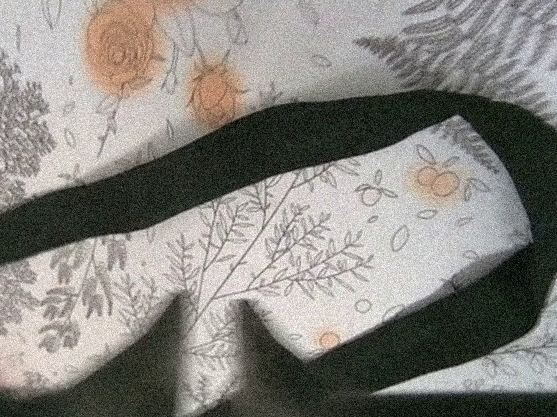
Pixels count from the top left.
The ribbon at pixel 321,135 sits 7.1 centimeters from the gripper's fingertips.
